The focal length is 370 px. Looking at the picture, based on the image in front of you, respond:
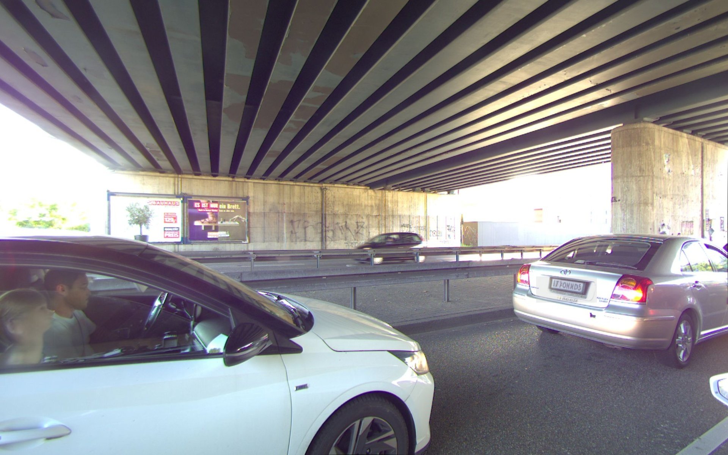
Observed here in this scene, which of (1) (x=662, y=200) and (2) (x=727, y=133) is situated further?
(2) (x=727, y=133)

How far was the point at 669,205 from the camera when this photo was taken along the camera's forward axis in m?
12.9

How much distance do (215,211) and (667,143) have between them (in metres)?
22.9

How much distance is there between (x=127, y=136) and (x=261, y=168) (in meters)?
7.61

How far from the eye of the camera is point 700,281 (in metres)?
4.51

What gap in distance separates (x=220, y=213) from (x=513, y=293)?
22201 millimetres

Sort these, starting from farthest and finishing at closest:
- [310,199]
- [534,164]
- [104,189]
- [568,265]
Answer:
[310,199], [534,164], [104,189], [568,265]

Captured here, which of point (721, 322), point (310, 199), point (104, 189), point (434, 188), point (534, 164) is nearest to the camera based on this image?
point (721, 322)

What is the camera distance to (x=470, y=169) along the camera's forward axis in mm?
24126

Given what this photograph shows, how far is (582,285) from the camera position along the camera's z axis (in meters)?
4.18

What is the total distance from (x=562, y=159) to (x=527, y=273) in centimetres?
1915

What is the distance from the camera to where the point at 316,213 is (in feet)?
89.8

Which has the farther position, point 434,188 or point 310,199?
point 434,188

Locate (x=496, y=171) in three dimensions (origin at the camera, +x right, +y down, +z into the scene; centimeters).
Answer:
(917, -397, 2636)

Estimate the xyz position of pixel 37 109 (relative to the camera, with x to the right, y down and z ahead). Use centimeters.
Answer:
(-1144, -405, 1298)

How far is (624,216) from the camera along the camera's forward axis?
1230 centimetres

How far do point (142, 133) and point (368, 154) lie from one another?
1038 centimetres

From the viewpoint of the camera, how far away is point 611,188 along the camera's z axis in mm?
12628

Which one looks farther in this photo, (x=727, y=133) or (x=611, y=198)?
(x=727, y=133)

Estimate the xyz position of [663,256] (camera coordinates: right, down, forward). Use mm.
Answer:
(3454, 287, 4344)

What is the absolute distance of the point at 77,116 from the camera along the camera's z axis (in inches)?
543

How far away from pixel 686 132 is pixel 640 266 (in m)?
13.5

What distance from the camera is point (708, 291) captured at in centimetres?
468
